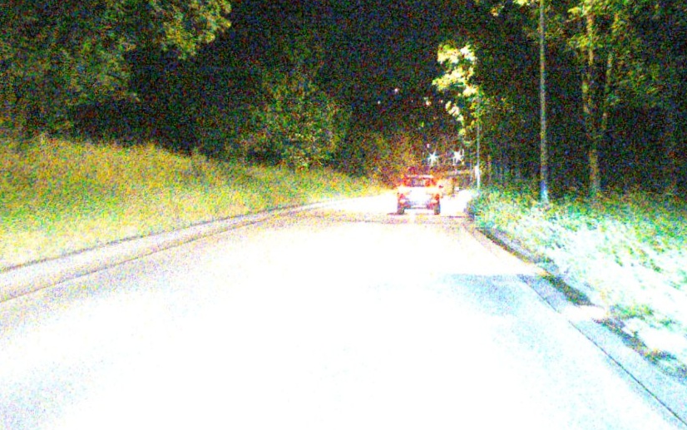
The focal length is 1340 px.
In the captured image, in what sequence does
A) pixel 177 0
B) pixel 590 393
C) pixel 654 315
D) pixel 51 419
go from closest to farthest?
pixel 51 419
pixel 590 393
pixel 654 315
pixel 177 0

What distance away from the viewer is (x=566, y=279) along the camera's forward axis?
19534 millimetres

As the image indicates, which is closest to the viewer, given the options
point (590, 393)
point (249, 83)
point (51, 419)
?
point (51, 419)

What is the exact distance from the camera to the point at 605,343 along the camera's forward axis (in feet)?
40.2

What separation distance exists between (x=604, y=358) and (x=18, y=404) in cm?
498

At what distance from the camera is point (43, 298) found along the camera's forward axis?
53.0 ft

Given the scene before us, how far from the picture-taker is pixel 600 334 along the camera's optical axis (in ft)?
42.8

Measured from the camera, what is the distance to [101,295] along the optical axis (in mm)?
16435

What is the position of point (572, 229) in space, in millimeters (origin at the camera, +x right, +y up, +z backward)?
(3496, -213, -20337)

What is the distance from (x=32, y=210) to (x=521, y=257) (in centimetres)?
944

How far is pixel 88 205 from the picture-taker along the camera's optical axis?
2342cm

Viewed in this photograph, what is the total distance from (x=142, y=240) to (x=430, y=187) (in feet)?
96.4

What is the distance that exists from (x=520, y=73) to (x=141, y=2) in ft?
64.0

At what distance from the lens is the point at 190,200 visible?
113ft

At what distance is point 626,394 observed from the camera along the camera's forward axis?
9440 mm

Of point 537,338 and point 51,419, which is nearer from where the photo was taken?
point 51,419

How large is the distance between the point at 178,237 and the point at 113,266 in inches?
357

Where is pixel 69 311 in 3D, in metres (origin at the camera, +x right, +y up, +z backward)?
(-2.91, -0.98, -14.58)

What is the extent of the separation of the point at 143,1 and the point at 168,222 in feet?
18.6

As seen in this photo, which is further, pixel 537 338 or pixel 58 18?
pixel 58 18

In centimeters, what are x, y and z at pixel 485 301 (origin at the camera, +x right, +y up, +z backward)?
(173, -100, -1632)

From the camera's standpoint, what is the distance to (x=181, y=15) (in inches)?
1206

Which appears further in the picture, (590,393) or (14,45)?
(14,45)
